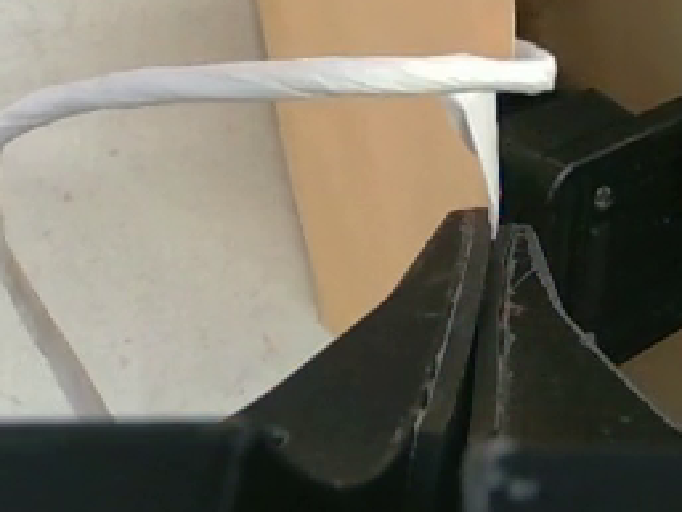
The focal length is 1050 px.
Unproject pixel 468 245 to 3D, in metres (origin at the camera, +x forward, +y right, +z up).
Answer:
(0.128, 0.016, 0.001)

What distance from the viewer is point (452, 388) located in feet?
0.287

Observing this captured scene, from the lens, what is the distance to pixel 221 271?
394 mm

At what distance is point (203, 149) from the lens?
0.379 m

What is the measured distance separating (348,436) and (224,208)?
1.035 ft

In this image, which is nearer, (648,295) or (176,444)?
(176,444)

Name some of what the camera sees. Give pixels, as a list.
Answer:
- white paper handle (213, 83)

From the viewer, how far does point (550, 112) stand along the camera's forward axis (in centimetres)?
16.4

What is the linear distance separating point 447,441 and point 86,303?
12.29 inches

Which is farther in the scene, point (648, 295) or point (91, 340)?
point (91, 340)

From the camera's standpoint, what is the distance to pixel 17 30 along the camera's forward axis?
340 millimetres

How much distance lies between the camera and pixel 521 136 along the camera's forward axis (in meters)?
0.159

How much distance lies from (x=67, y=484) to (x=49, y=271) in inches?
13.37

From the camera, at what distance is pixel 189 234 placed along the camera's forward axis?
38.5cm

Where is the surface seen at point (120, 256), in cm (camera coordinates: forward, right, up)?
(37.4, -7.3, 0.1)

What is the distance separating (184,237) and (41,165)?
2.18 inches

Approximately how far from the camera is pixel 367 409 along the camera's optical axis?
3.29 inches
